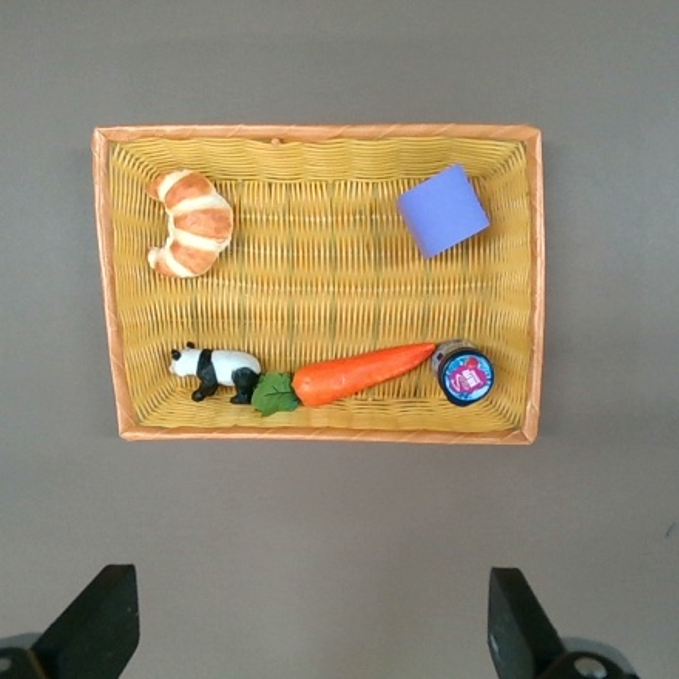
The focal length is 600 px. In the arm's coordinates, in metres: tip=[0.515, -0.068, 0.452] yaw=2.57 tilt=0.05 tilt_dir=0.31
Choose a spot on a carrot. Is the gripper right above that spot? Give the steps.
Carrot: pixel (326, 381)
Going straight down, the gripper lands at: (353, 386)
Offset right in the image: about -0.027 m
Offset up in the image: about 0.005 m
Image right, in the arm's axes = (cos(yaw), sin(yaw)) = (cos(2.57), sin(2.57)) = (-0.841, 0.541)
Image up, in the arm's axes = (-sin(yaw), cos(yaw)) = (-0.541, -0.841)
Move = offset right * image right + offset up * image up = -0.027 * (-0.841, 0.541) + 0.005 * (-0.541, -0.841) = (0.020, -0.019) m
Goal = tip + move = (0.515, -0.068) + (0.020, -0.019) = (0.535, -0.087) m
Distance to move = sqrt(0.020^2 + (-0.019)^2) = 0.028 m
Lined up (within 0.02 m)? 0.028 >= 0.02, so no
